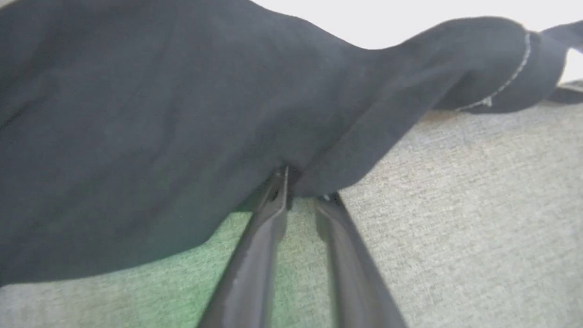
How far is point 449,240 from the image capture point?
0.11 meters

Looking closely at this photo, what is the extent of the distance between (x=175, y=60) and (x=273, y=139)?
6.9 cm

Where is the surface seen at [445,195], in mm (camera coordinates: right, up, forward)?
(74, -15, 110)

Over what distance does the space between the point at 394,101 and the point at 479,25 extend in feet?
0.16

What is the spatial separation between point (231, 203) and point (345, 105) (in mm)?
73

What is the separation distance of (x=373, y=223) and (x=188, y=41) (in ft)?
0.44

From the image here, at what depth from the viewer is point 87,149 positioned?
10.9 cm

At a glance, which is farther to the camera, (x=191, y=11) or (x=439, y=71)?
(x=191, y=11)

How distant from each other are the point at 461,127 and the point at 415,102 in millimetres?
37

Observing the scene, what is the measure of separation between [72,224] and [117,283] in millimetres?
36

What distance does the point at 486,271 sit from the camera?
108mm

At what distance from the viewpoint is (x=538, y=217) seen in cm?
11.2

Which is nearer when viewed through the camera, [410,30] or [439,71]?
[439,71]

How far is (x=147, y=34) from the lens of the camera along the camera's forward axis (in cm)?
12.1

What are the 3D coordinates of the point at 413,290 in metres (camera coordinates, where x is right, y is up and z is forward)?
(0.056, -0.058, 0.106)

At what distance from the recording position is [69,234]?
10.3 cm

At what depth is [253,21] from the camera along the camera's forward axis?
117 millimetres

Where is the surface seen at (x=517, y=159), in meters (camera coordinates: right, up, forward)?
(0.117, 0.002, 0.114)

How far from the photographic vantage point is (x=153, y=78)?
0.12m

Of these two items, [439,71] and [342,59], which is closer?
[439,71]

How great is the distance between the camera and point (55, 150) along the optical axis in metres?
0.11
